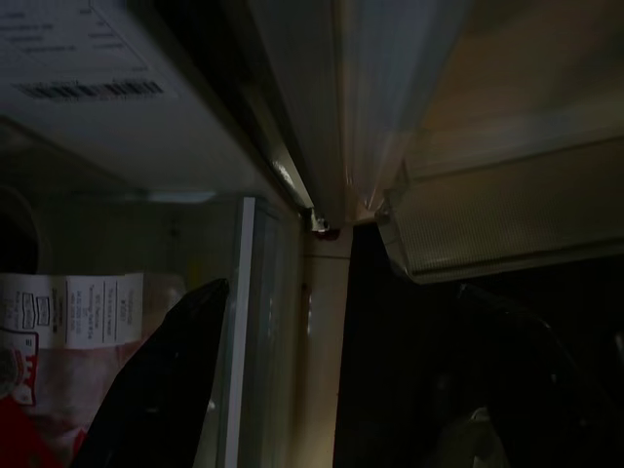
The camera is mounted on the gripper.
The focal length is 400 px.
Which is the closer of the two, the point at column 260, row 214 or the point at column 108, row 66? the point at column 108, row 66
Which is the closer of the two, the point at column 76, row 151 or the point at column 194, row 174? the point at column 76, row 151
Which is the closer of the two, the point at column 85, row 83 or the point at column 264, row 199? the point at column 85, row 83
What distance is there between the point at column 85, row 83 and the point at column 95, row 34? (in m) approx. 0.044 meters
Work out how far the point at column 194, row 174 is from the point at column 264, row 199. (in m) approx. 0.105 meters
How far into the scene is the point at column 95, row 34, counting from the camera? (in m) approx. 0.148 meters
